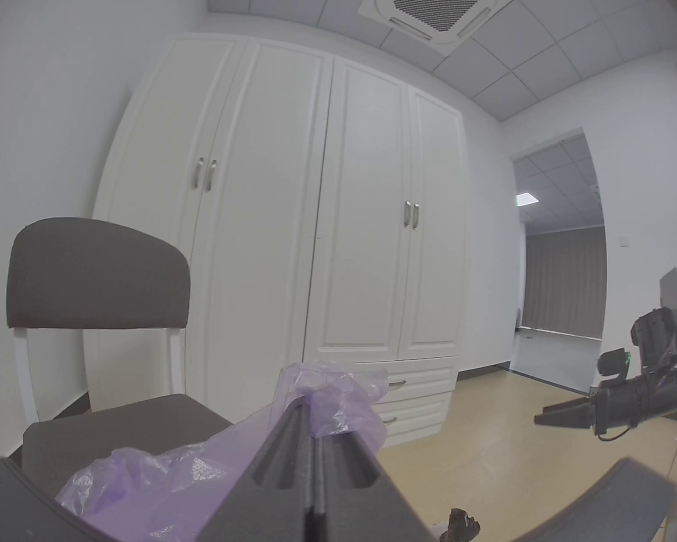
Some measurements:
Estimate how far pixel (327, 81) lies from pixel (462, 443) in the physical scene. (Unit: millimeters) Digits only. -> 1805
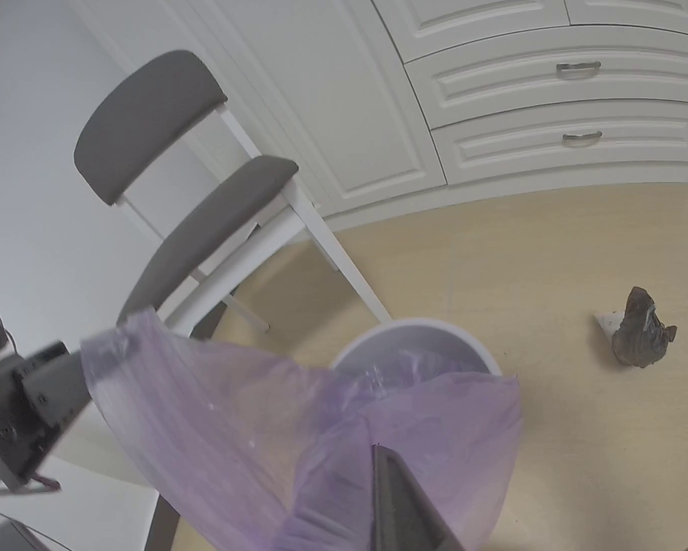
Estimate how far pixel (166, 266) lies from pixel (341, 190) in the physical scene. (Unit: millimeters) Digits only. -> 669
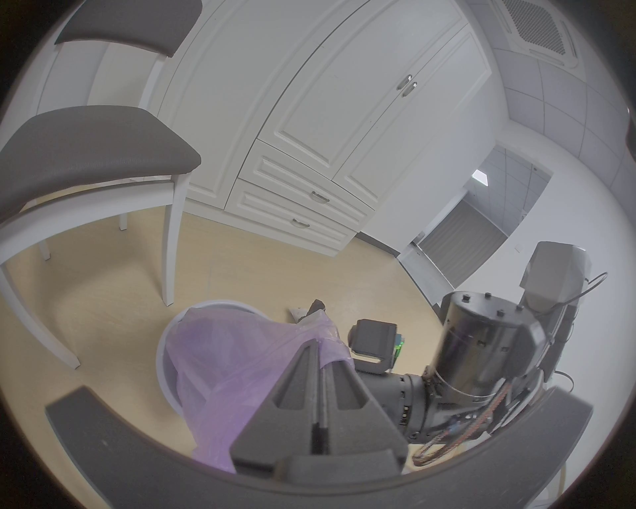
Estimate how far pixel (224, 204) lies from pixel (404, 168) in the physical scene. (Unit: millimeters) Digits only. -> 984
